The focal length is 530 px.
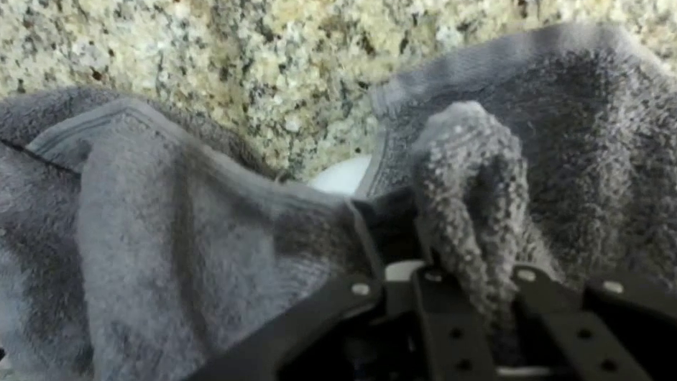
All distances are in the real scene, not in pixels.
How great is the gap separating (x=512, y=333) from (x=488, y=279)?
0.044 feet

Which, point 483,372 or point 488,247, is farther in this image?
point 488,247

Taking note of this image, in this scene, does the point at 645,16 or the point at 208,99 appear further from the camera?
the point at 208,99

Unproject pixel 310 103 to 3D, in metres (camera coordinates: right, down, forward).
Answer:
(-0.014, -0.046, 0.280)

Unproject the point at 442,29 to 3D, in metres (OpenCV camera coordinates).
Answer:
(0.050, -0.078, 0.256)

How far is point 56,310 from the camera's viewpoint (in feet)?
0.992

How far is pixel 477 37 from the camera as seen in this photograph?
0.256 meters

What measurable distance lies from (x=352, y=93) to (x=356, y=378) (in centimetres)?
18.0

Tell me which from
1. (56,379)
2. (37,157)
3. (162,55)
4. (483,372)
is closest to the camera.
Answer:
(483,372)

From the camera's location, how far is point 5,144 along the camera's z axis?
291mm

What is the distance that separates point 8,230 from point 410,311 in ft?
0.864

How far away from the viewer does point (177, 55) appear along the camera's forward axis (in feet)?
0.898

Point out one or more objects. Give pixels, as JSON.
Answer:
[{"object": "cloth", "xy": [614, 161]}]

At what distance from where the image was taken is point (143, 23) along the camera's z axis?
0.267 metres

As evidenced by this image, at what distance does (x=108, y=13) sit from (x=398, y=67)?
0.478ft

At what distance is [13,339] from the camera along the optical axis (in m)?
0.305

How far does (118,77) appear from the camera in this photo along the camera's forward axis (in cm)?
28.2

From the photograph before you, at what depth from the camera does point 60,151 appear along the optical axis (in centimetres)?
29.3
